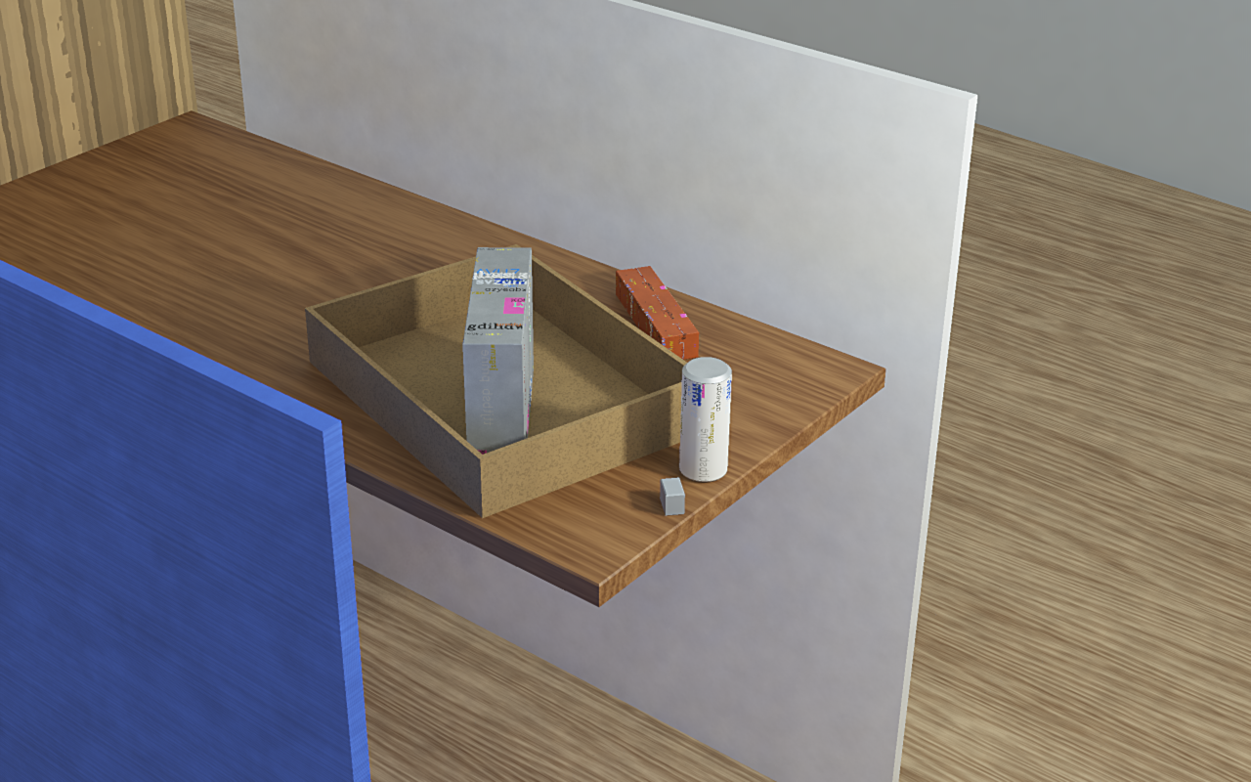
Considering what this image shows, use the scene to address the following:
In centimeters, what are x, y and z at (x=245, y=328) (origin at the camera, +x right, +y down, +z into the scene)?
(-47.6, -7.8, 233.5)

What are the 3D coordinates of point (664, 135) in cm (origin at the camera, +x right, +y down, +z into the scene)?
(5.2, -34.3, 250.2)

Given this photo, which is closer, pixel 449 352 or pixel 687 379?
pixel 687 379

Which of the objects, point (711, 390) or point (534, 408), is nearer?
point (711, 390)

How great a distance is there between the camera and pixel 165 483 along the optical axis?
1.633 meters

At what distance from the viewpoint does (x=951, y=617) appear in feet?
10.698

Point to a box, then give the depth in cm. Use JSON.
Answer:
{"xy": [498, 349], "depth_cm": 197.7}

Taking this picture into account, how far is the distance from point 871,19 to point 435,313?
3190 mm

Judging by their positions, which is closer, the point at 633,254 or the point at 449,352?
the point at 449,352

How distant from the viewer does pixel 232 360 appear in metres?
2.269

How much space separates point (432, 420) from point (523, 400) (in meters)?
0.102

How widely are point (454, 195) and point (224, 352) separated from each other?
628mm

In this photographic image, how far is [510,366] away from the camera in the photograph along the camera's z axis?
1.987 meters

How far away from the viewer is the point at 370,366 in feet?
6.941

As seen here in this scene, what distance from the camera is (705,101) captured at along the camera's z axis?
243.4cm

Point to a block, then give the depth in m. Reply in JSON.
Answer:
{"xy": [671, 497], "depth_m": 1.984}

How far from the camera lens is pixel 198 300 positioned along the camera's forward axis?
2.398m

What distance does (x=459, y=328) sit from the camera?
233.5 cm

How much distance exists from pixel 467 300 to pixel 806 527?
0.616m
